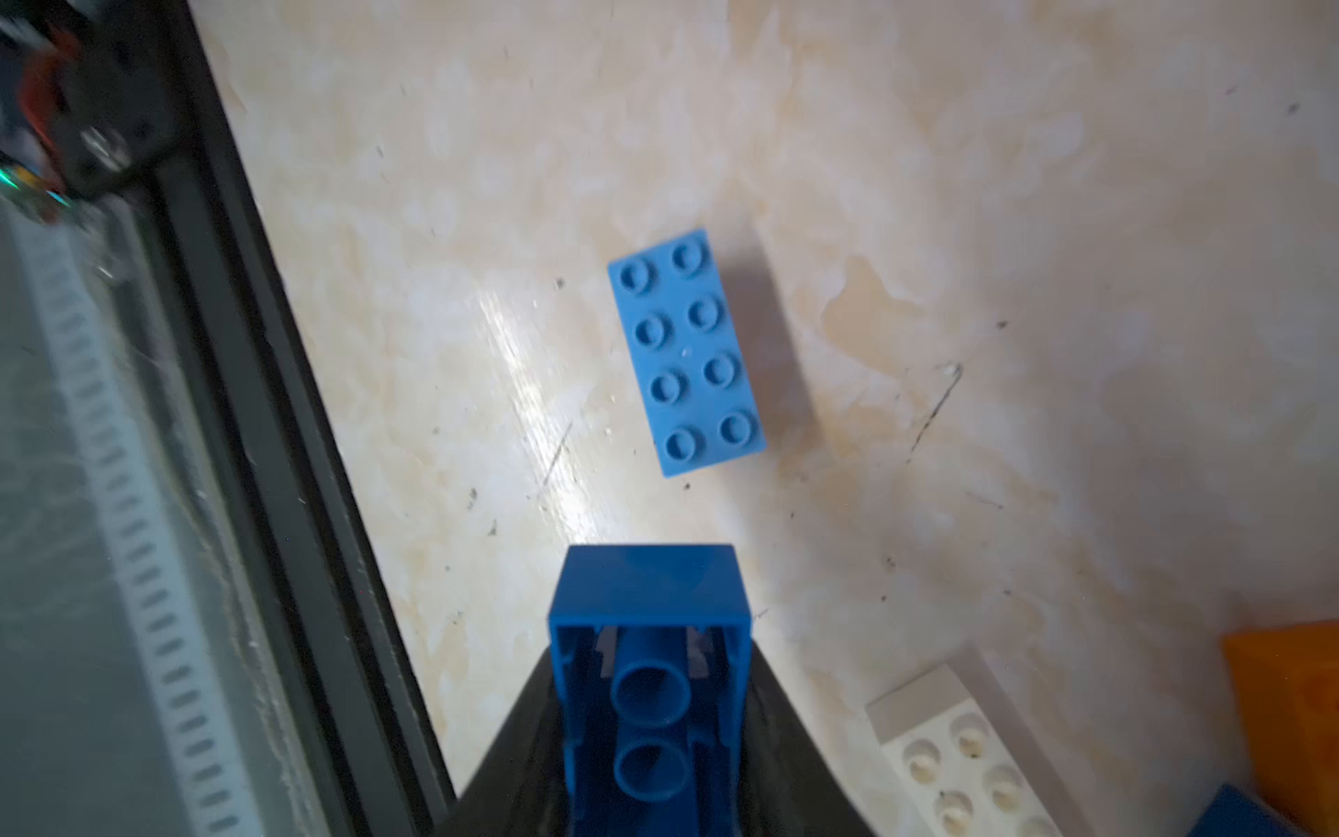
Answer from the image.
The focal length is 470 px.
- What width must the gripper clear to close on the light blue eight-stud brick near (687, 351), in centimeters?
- 3 cm
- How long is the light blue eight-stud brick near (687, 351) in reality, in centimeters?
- 6 cm
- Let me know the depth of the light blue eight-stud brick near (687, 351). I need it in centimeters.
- 14 cm
